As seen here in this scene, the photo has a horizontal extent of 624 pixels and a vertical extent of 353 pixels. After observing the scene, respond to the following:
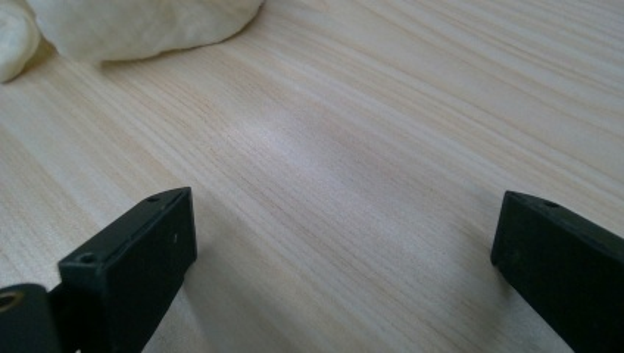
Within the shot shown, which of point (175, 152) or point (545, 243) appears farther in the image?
point (175, 152)

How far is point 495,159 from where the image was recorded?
114 mm

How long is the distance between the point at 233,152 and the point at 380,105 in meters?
0.059

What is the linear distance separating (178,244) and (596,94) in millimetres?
162

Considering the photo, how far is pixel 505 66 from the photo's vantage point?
13.4 centimetres

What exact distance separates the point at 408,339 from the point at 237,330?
1.88 inches

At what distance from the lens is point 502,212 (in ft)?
0.271

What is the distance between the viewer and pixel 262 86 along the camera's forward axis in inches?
5.13

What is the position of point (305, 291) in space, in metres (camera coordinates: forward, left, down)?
(0.094, 0.002, 0.034)

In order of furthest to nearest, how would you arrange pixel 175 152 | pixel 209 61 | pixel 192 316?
1. pixel 209 61
2. pixel 175 152
3. pixel 192 316

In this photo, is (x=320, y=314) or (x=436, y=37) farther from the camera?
(x=436, y=37)

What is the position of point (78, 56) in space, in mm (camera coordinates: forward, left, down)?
(128, 94, -49)

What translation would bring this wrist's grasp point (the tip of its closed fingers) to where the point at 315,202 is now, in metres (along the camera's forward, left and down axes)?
(-0.005, 0.007, 0.000)

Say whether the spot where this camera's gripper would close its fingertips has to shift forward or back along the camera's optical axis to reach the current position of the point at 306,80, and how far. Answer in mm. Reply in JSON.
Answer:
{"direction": "forward", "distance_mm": 19}

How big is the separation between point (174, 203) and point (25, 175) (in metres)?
0.082

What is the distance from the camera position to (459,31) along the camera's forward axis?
0.145 metres

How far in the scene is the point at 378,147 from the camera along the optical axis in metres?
0.116

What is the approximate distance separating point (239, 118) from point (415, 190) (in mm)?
70

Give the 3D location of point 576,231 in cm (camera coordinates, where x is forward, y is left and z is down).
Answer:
(6.4, -5.4, 1.1)

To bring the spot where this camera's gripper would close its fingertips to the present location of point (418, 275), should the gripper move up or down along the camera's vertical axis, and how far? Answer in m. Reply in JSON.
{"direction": "down", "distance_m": 0.021}

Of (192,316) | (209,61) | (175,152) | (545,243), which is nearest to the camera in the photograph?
(545,243)

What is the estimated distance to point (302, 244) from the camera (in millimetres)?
101

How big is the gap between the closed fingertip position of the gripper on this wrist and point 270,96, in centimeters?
5.0

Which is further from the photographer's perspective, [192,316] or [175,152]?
[175,152]

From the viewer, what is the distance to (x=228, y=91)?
129 millimetres

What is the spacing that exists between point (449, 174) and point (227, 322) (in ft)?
0.283

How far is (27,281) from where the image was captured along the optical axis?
0.303 ft
